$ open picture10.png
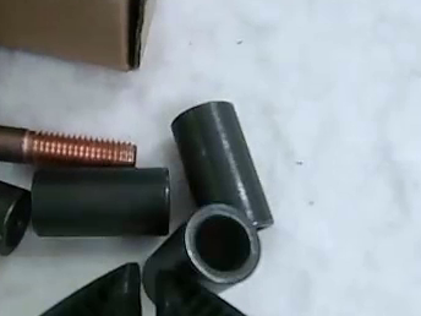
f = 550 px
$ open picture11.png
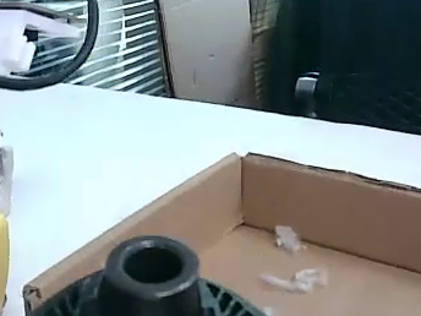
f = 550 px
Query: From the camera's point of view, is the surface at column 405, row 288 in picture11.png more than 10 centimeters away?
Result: yep
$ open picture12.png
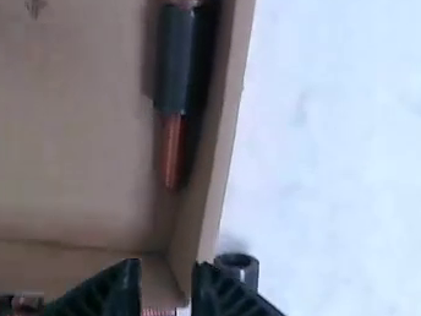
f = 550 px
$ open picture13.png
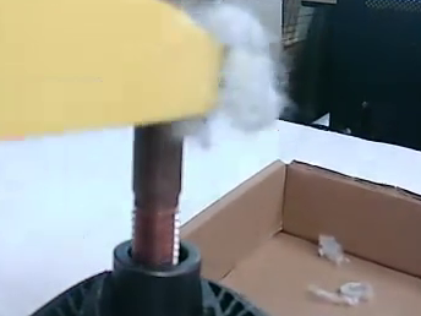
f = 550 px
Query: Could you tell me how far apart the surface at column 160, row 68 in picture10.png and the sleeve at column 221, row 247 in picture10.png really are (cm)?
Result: Close to 5.9 centimeters.
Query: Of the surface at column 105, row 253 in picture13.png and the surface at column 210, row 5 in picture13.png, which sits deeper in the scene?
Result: The more distant is the surface at column 105, row 253 in picture13.png.
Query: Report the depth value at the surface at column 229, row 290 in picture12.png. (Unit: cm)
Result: The surface at column 229, row 290 in picture12.png sits about 12.1 centimeters away.
